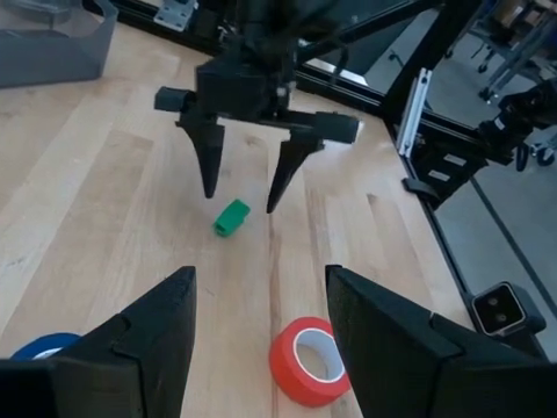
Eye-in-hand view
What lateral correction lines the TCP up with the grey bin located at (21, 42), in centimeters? Left by 21.5 cm.
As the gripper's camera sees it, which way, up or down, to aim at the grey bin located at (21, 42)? Up.
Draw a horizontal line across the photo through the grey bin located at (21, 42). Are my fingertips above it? No.
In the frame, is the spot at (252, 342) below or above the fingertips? Below.
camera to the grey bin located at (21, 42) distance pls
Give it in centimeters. ~37.3 cm.
